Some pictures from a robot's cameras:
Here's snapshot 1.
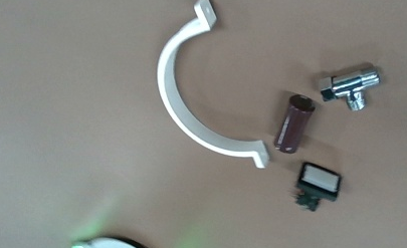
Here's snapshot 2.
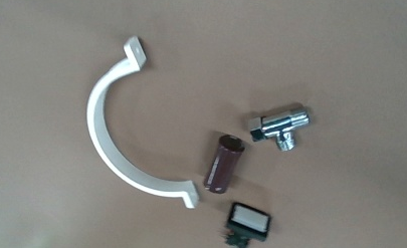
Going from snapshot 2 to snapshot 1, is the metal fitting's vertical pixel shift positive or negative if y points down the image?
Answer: negative
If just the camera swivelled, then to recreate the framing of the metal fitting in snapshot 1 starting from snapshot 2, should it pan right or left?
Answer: left
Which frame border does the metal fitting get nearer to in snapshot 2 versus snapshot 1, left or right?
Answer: left
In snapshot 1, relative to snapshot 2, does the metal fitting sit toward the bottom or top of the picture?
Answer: top
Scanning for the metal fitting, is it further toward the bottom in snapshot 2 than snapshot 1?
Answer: yes
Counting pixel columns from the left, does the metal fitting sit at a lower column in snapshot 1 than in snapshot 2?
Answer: no
